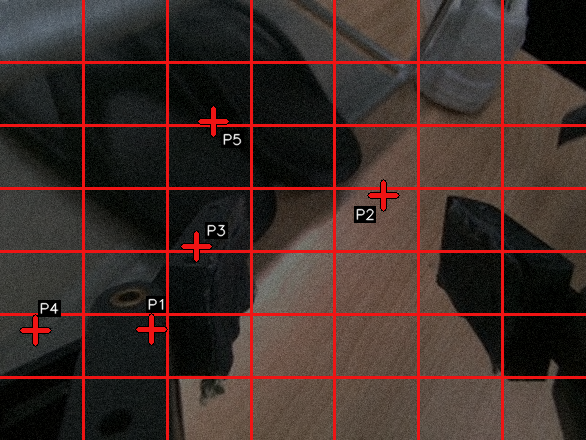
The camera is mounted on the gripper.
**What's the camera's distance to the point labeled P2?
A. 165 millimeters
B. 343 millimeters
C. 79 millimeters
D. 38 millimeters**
B. 343 millimeters

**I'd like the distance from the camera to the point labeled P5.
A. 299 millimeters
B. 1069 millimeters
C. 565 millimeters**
A. 299 millimeters

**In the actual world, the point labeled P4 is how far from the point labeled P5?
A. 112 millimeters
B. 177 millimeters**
B. 177 millimeters

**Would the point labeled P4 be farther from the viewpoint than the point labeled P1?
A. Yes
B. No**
A. Yes

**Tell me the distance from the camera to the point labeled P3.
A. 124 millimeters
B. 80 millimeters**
B. 80 millimeters

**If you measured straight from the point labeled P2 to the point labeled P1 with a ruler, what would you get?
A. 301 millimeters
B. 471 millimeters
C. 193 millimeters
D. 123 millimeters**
A. 301 millimeters

